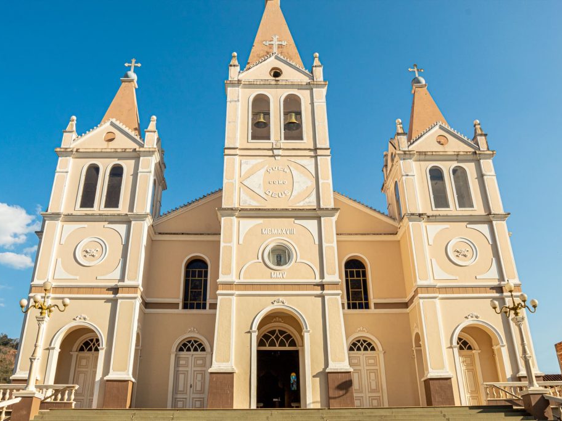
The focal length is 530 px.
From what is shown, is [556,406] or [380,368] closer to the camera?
[556,406]

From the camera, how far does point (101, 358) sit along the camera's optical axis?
19082mm

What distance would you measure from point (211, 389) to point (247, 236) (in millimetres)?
5909

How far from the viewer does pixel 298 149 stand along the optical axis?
22.8 meters

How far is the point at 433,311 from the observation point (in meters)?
20.2

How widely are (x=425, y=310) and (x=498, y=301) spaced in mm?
2876

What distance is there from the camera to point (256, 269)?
66.2 ft

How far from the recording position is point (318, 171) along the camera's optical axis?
22315mm

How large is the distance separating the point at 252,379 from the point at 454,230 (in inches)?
403

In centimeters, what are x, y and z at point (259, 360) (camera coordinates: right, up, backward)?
(-87, -602, -2130)

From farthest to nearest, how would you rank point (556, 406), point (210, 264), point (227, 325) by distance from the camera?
point (210, 264) → point (227, 325) → point (556, 406)

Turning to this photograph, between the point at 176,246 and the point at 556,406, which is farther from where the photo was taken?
the point at 176,246

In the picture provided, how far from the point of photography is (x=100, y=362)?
1903 cm

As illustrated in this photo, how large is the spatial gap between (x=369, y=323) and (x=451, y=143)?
888 centimetres

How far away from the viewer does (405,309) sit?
22009 mm

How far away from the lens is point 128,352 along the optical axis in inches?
752

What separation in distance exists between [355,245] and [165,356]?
923 centimetres

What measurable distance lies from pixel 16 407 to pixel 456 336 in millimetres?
14896

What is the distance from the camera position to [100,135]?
2360 cm

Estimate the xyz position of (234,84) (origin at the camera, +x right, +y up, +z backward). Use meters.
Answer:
(-2.11, 5.66, -23.84)

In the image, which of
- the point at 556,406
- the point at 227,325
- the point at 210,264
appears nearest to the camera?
the point at 556,406

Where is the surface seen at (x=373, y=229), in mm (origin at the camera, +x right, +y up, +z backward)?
(4102, -848, -23615)
